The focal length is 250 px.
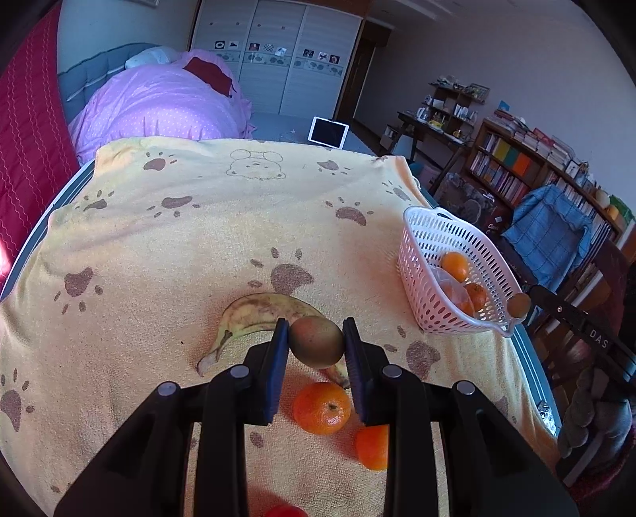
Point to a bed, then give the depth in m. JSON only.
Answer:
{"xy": [159, 103], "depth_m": 0.680}

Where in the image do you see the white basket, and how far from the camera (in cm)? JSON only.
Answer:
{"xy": [433, 235], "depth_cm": 30.2}

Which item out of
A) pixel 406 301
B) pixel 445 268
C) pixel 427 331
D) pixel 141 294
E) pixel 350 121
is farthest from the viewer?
pixel 350 121

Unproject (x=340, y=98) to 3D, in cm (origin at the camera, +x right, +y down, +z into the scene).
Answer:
(38.7, -256.4, 318.3)

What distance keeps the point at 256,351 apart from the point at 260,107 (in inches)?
150.50

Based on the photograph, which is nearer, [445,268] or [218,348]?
[218,348]

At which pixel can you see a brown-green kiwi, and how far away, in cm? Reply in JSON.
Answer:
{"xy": [316, 342], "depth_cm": 10.9}

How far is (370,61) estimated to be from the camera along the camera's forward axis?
12.895ft

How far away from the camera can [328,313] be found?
0.231m

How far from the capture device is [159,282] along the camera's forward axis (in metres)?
0.201

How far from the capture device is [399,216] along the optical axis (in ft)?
1.238

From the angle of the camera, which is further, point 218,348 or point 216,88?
point 216,88

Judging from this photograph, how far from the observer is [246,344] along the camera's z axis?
0.189 metres

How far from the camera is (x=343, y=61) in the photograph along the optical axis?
2.691m

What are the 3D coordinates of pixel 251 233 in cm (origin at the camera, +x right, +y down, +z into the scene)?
(-7.2, -3.3, 26.8)

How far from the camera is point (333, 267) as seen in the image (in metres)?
0.272

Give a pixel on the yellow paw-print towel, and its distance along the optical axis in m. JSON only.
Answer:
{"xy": [199, 239], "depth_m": 0.243}

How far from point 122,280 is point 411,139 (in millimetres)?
3531

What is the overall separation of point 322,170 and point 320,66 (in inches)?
138.51

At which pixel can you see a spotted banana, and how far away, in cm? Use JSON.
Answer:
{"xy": [258, 312], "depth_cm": 18.7}

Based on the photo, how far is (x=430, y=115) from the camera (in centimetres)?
242.1

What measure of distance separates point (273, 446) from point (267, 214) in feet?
0.812

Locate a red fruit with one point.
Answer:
(284, 511)
